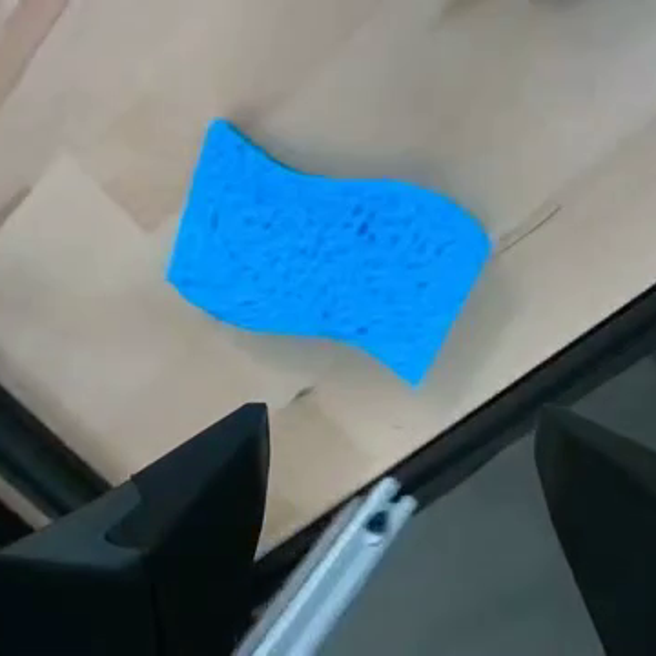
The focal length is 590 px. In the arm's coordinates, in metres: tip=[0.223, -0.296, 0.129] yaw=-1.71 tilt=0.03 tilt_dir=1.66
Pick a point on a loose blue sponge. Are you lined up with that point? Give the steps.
Loose blue sponge: at (325, 254)
Where the gripper would land: (393, 276)
Gap right in the picture ≈ -0.025 m
Gap up in the picture ≈ 0.008 m
Picture right, in the arm's axes = (cos(yaw), sin(yaw)) = (cos(-1.71), sin(-1.71)) = (-0.139, -0.990)
Picture up, in the arm's axes = (-sin(yaw), cos(yaw)) = (0.990, -0.139)
Move = gap right × picture right + gap up × picture up = -0.025 × (-0.139, -0.990) + 0.008 × (0.990, -0.139) = (0.011, 0.024) m
New position = tip + move = (0.223, -0.296) + (0.011, 0.024) = (0.234, -0.272) m
Distance to move = √(0.011² + 0.024²) = 0.026 m
Lined up (within 0.02 m)? 0.026 ≥ 0.02, so no
